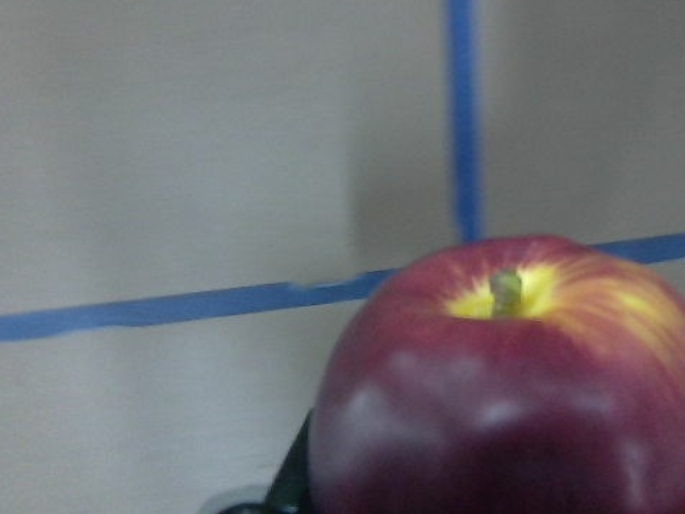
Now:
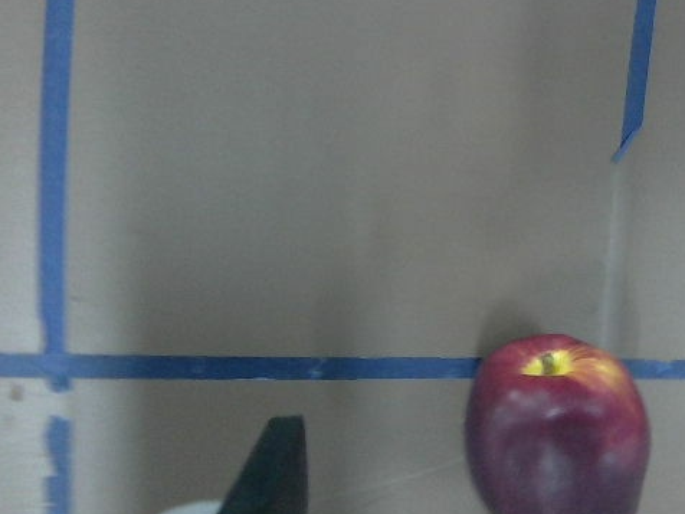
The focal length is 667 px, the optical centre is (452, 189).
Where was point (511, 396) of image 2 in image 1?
moved
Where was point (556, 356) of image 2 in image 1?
moved
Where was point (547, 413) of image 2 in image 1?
moved
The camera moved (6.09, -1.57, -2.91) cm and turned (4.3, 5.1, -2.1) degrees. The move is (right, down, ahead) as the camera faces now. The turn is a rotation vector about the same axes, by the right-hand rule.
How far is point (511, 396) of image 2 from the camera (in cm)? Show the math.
Same point in image 1: it moved, so can't triangulate
Depth ≈ 26.2 cm
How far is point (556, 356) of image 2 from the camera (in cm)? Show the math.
Same point in image 1: it moved, so can't triangulate
Depth ≈ 27.3 cm
